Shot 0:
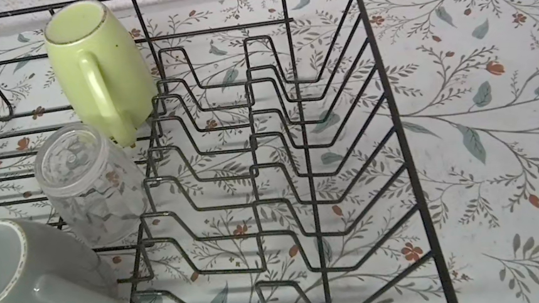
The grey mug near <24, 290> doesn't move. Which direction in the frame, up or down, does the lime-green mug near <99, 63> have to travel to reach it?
down
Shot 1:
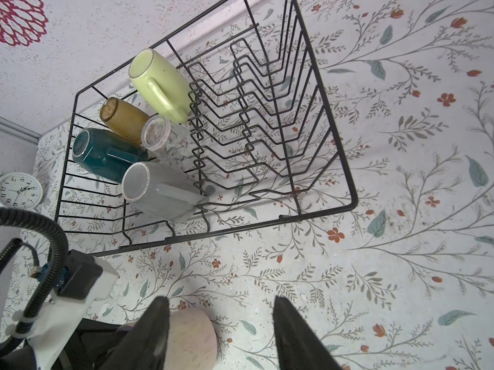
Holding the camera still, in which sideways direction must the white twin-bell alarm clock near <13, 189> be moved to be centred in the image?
right
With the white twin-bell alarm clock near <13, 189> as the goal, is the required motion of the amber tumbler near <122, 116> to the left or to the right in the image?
left
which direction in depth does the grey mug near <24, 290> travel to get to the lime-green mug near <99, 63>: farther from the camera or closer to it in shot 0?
farther
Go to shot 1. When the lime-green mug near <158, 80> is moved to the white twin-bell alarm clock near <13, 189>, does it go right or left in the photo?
left
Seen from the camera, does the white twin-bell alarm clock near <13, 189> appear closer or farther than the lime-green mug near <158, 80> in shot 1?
farther
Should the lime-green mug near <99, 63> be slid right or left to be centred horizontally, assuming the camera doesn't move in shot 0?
right
